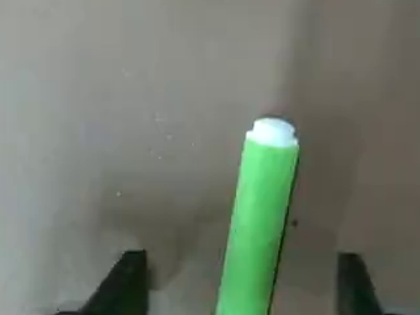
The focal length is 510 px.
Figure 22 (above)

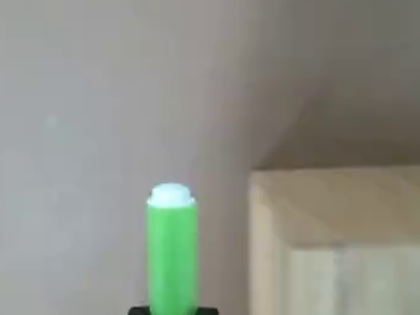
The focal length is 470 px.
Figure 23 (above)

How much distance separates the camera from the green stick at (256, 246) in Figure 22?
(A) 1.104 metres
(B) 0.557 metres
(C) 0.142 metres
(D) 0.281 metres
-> C
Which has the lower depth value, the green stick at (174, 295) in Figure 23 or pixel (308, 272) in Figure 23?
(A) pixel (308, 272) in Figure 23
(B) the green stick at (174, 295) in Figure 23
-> B
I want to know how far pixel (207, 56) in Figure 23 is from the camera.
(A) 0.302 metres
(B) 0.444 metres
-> B
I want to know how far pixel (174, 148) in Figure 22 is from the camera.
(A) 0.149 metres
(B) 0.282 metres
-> A
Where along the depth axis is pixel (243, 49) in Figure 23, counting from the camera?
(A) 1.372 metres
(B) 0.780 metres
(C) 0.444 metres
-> C
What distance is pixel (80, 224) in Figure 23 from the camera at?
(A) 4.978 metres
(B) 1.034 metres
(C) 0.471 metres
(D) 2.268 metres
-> C
